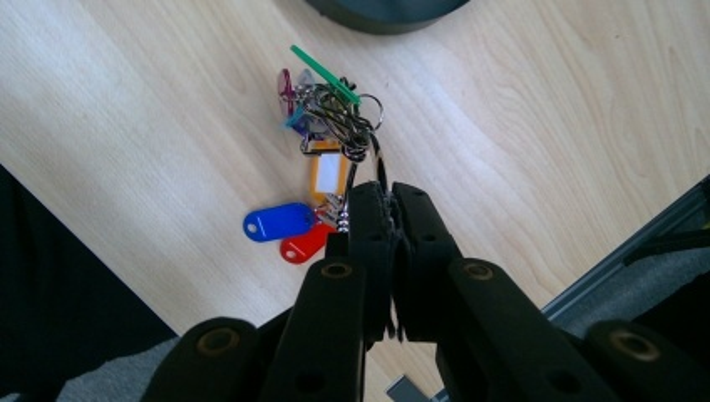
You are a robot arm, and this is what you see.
Estimate the distance that separates pixel [439, 255] and pixel [623, 188]. Measure in centimeters.
Answer: Estimated: 30.9 cm.
Let me know the depth of pixel [660, 257]. Measure in centimeters.
Answer: I'd say 119.1 cm.
Determine whether pixel [484, 166] is located at a distance greater than 40 cm from the camera.
Answer: No.
Please tell me the depth of pixel [124, 231] as seen from the camera. Measure in centimeters.
Answer: It's about 22.6 cm away.
Find the depth of pixel [439, 255]. Measure in centimeters.
Answer: 7.9 cm.
Estimate the camera's range to pixel [523, 151]. Measure in centimeters.
Answer: Depth: 27.7 cm.
What distance is pixel [623, 188] from the camera at? Measure in centimeters.
Answer: 30.6 cm or so.
What depth does the camera see pixel [158, 205] at? Measure in centimeters.
Answer: It's about 22.7 cm away.
